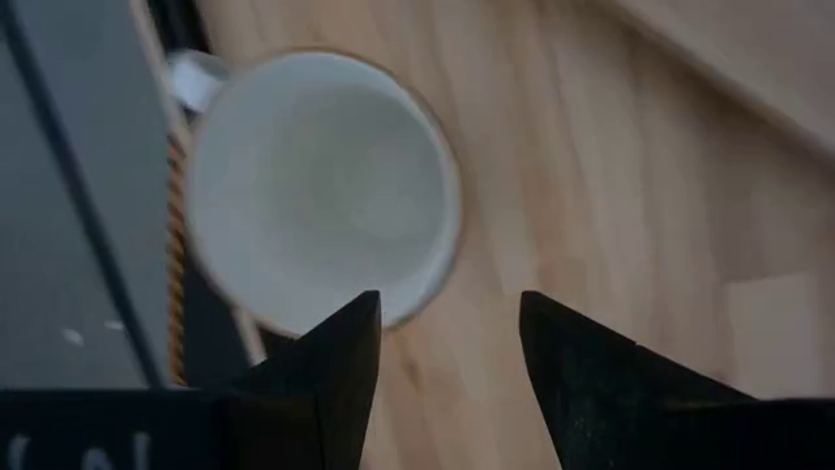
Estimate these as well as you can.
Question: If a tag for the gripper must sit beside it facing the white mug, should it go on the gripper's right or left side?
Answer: left

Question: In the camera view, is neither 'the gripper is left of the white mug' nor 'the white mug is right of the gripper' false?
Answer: no

